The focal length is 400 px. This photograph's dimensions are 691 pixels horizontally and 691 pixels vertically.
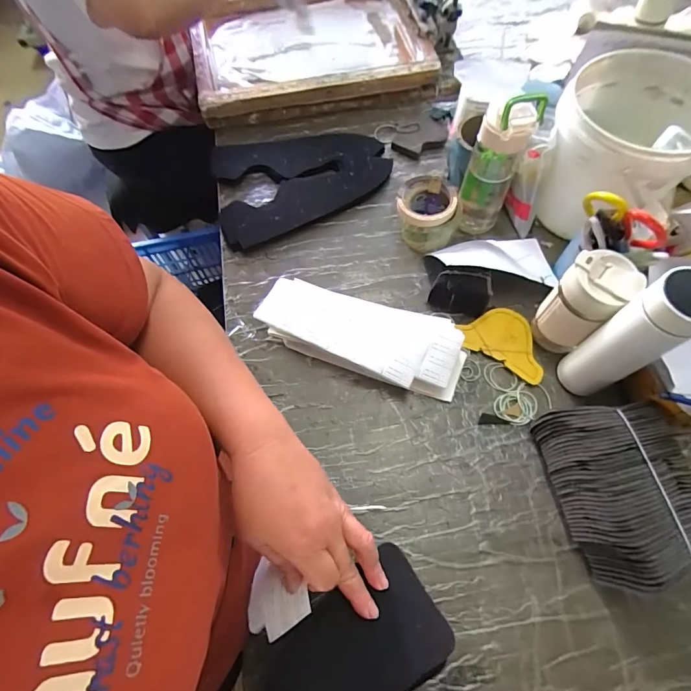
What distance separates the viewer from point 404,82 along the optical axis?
2.668 ft

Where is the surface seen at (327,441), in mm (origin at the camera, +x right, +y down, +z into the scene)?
(-25, 134, 560)

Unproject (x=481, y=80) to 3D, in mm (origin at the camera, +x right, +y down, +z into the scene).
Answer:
(222, -433, 659)

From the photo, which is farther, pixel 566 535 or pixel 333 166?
pixel 333 166

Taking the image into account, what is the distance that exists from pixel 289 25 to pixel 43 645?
40.55 inches

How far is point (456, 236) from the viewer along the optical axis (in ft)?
2.31

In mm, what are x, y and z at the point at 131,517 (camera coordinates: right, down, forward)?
(-119, 96, 224)

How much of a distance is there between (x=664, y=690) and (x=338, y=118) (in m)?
0.99

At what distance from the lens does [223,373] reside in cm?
34.9

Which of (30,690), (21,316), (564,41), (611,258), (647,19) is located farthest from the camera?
(564,41)

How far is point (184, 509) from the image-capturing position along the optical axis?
25.1cm

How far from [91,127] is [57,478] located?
3.029 ft

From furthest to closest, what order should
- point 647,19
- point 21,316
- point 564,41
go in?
point 564,41 → point 647,19 → point 21,316

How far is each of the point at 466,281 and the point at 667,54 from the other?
42.4 centimetres

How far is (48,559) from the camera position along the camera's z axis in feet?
0.62

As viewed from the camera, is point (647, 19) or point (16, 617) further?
point (647, 19)

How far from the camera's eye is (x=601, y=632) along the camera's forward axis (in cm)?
45.9

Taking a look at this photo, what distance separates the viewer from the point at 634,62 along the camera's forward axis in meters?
0.59

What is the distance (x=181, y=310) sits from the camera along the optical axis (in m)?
0.37

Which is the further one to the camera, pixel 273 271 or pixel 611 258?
pixel 273 271

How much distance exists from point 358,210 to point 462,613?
0.62 meters

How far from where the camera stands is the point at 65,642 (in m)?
0.19

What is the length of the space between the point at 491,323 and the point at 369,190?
330 millimetres
